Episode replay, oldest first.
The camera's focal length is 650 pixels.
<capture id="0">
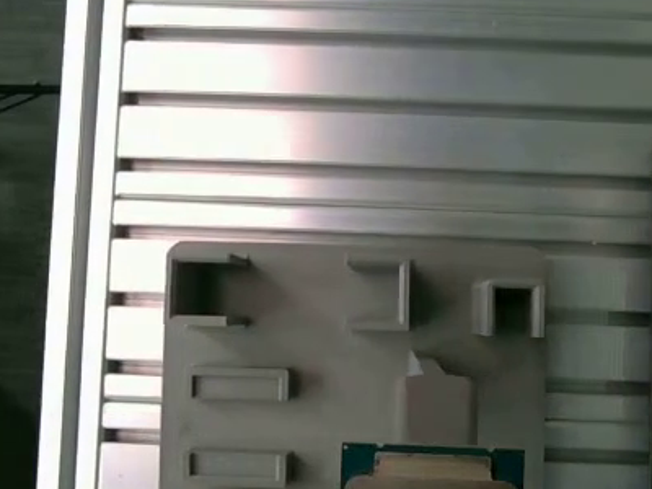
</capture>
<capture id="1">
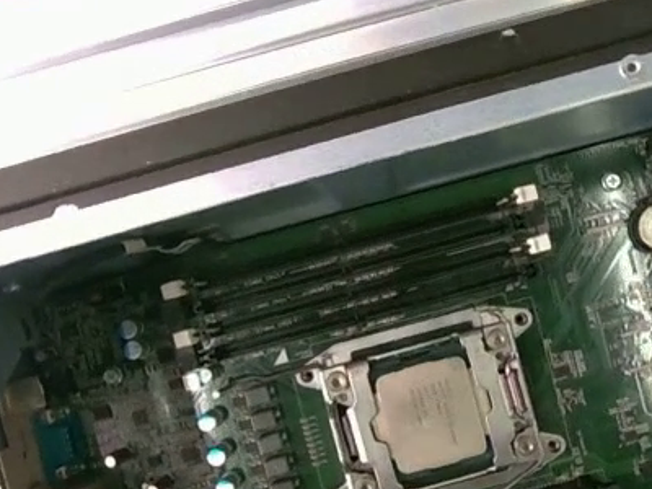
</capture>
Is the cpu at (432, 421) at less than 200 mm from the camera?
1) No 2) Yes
1)
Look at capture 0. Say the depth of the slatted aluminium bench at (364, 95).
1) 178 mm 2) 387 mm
2)
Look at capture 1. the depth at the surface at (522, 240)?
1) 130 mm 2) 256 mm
2)
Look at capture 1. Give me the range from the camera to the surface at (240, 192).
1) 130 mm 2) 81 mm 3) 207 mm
1)
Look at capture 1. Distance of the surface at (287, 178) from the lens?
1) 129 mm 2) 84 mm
1)
